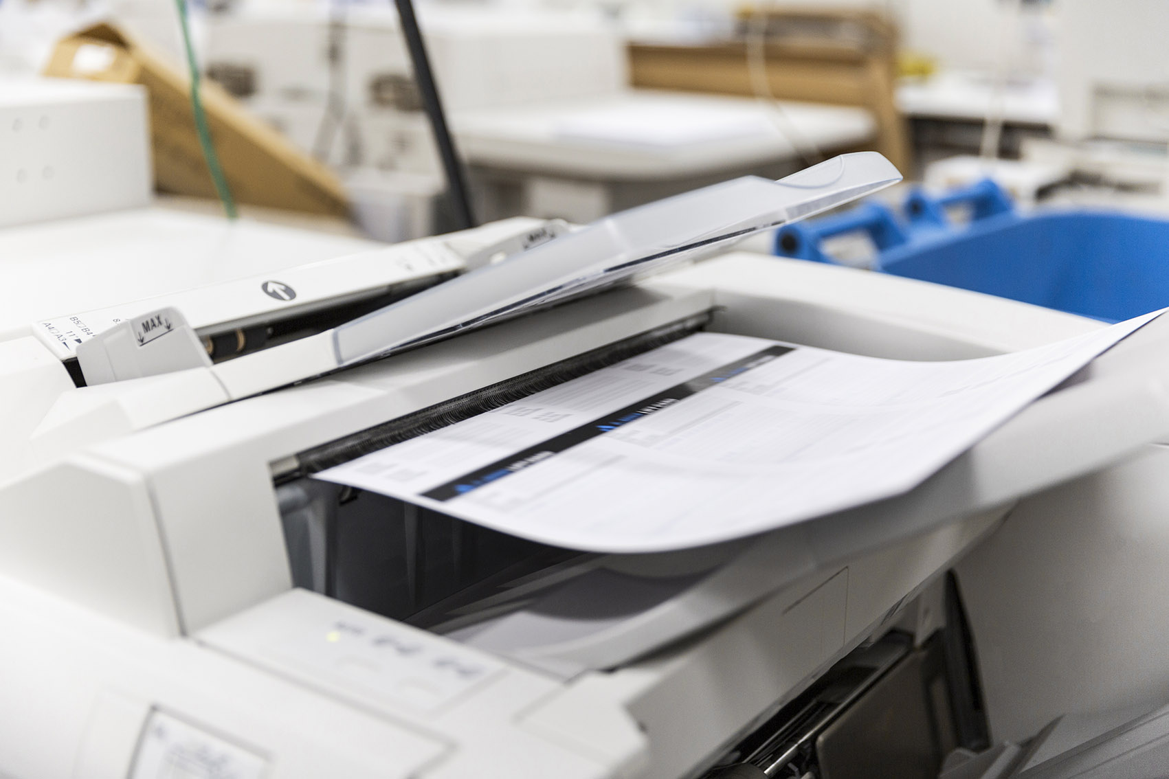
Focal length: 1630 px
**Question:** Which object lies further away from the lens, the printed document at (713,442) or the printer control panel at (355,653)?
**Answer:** The printed document

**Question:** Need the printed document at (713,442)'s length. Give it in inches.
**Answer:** 13.7 inches

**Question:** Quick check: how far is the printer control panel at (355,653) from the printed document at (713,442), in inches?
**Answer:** 7.2 inches

